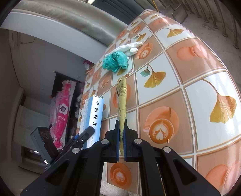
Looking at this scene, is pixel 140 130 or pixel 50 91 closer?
pixel 140 130

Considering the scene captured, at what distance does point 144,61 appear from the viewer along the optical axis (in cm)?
22.0

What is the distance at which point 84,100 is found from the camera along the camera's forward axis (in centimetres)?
48.3

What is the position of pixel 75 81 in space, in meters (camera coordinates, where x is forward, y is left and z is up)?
(2.241, 1.181, 0.450)

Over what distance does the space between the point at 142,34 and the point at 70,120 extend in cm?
231.7

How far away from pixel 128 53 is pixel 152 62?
0.343ft

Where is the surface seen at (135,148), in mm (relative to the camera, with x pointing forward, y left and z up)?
(73, -13, -44)

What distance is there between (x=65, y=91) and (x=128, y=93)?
2235 millimetres

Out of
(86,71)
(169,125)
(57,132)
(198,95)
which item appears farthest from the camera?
(57,132)

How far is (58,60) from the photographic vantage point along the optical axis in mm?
1651

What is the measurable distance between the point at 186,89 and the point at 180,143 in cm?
7.8

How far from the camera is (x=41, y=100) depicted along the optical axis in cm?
312.9

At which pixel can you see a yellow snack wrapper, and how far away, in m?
(122,103), 0.109 m

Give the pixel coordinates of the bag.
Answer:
[115,61]

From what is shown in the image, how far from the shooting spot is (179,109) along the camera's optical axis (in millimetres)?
117

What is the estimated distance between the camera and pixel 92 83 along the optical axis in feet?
1.561

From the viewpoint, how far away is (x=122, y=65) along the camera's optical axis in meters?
0.250

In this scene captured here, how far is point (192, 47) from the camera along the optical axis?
0.389 feet

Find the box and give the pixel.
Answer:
(92, 115)

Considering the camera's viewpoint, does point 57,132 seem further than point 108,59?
Yes
